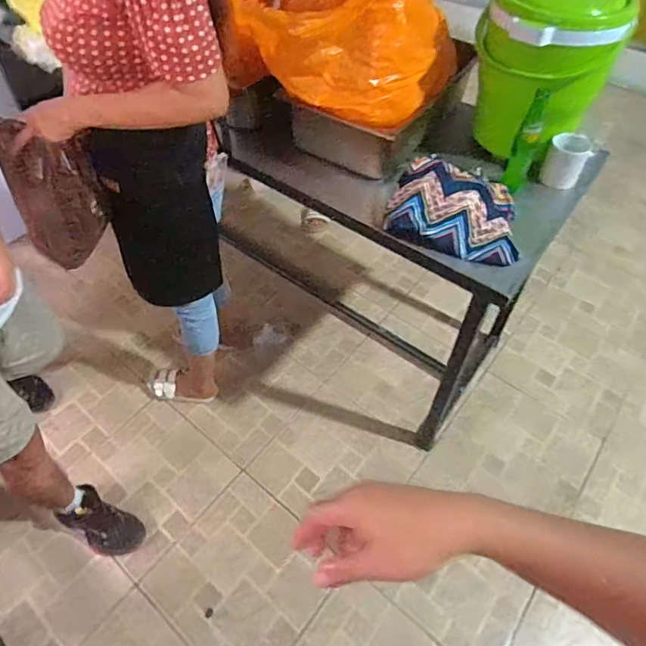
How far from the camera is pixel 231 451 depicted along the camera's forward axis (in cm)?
156.4

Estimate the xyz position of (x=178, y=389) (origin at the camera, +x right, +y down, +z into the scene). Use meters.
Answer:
(-0.468, 0.211, 1.625)

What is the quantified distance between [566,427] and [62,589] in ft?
4.888

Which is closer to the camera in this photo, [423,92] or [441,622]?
[423,92]

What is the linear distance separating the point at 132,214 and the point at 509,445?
1.258 m

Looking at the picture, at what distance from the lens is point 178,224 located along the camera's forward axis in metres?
1.082

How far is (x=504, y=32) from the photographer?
976 mm

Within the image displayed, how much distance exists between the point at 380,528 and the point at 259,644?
1.055 meters

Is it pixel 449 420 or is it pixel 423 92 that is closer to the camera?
pixel 423 92

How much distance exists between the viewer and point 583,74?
3.203ft

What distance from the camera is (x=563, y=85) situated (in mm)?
986

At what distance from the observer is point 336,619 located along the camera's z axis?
4.353 feet

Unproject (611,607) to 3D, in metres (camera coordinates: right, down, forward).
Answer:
(0.208, 0.205, 0.398)

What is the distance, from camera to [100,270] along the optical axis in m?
1.767

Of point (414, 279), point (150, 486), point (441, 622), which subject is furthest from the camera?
point (414, 279)

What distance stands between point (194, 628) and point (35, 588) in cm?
40.3

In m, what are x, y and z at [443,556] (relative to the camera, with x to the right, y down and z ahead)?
(0.091, 0.176, 0.408)

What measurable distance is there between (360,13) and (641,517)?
155.3 centimetres

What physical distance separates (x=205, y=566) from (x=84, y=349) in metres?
0.833

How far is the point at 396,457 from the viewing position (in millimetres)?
1511

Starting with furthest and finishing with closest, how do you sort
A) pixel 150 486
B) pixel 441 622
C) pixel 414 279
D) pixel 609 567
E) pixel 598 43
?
pixel 414 279 → pixel 150 486 → pixel 441 622 → pixel 598 43 → pixel 609 567

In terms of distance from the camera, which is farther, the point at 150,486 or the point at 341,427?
the point at 341,427

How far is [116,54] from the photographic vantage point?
761 millimetres
